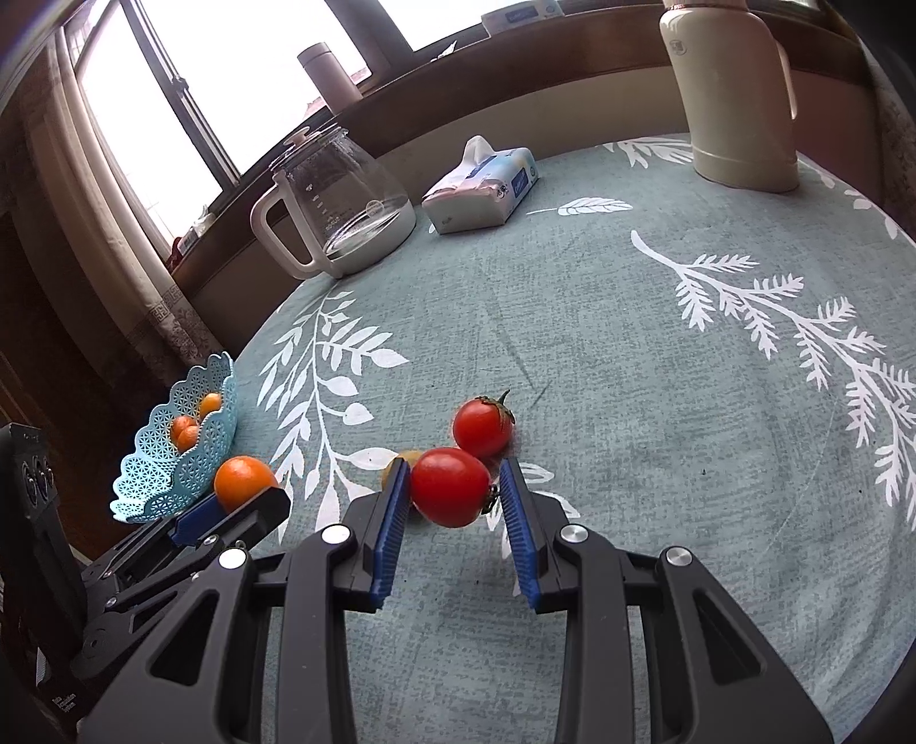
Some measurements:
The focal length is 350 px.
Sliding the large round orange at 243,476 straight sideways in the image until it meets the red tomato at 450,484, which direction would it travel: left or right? Right
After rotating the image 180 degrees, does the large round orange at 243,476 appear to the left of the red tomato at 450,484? No
